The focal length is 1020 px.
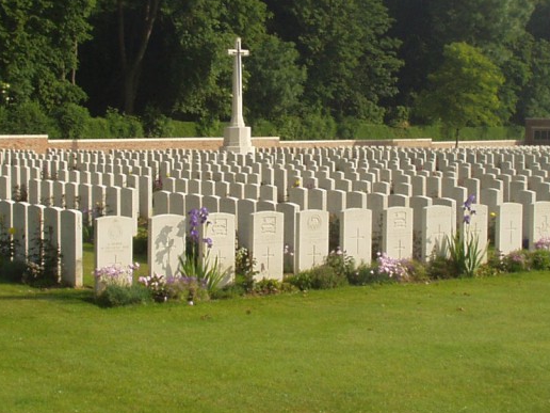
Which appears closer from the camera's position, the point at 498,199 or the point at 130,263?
the point at 130,263

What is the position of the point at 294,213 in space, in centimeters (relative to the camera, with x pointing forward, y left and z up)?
(1001, -19, -7)

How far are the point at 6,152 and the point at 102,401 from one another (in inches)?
879

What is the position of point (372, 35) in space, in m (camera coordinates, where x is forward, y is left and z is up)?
(55.40, -5.37, 9.38)

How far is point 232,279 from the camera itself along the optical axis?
9229 mm

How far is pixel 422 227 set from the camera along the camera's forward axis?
10.6 meters

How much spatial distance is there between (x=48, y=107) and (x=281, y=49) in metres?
12.7

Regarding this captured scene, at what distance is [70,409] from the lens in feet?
17.9

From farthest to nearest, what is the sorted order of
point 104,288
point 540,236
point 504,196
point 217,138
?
point 217,138 > point 504,196 > point 540,236 > point 104,288

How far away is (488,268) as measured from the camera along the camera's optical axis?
10.8 metres

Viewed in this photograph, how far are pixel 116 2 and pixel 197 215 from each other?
37.5m

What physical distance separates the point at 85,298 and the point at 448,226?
4.07m

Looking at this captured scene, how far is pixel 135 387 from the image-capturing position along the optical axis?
5913 mm

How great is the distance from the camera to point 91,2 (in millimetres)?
41225

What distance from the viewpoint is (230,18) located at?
1816 inches

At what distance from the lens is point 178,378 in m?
6.12

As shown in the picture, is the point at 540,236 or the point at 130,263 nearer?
the point at 130,263

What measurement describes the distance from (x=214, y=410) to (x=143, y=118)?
130 feet

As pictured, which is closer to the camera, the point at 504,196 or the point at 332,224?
the point at 332,224

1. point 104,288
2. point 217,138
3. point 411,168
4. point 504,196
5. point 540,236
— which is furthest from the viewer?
point 217,138

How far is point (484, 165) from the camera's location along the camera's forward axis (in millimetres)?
22005

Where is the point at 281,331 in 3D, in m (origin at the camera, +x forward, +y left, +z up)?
(7.60, -0.05, -0.92)

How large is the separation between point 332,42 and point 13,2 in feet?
62.6
